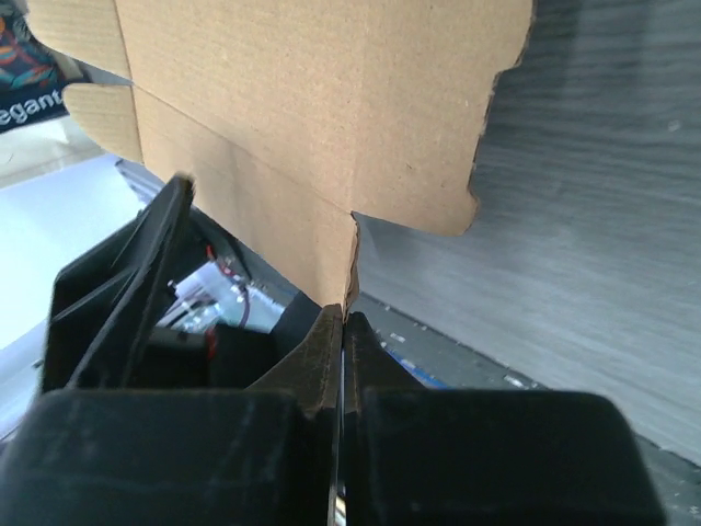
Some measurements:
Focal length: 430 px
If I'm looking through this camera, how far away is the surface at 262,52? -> 144 mm.
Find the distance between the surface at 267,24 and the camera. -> 137 mm.
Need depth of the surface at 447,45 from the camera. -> 102 mm.
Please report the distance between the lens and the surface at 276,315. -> 504 mm.
